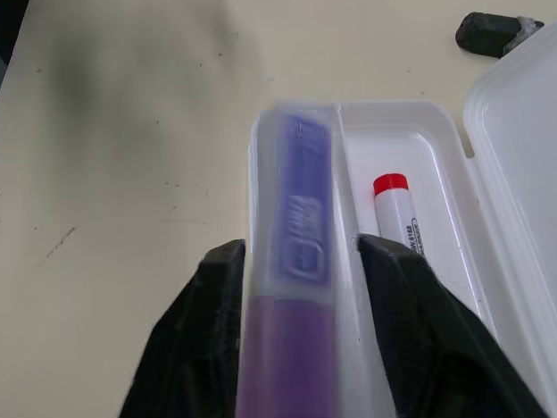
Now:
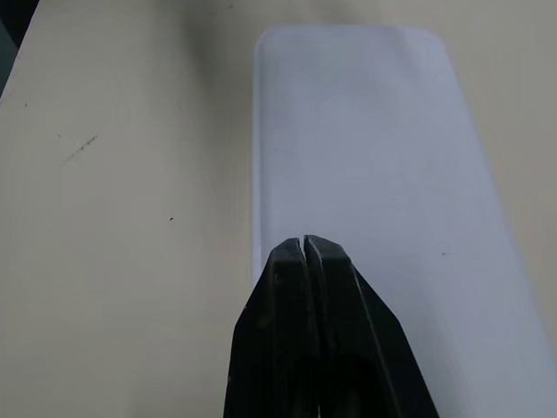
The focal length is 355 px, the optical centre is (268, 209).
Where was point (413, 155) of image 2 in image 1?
hidden
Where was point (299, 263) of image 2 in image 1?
on the gripper
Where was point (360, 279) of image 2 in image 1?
on the gripper
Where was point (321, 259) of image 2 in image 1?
on the gripper
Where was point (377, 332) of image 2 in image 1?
on the gripper
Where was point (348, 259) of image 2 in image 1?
on the gripper
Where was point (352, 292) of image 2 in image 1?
on the gripper
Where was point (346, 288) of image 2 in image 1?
on the gripper
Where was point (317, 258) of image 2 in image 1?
on the gripper
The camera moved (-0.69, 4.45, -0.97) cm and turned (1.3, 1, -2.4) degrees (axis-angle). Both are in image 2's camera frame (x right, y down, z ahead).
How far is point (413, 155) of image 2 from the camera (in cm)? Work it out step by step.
Match in image 1: hidden, so can't triangulate
Depth ≈ 12.3 cm
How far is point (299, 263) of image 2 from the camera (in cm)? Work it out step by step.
Match in image 1: it moves with the camera, so can't triangulate
Depth ≈ 7.7 cm
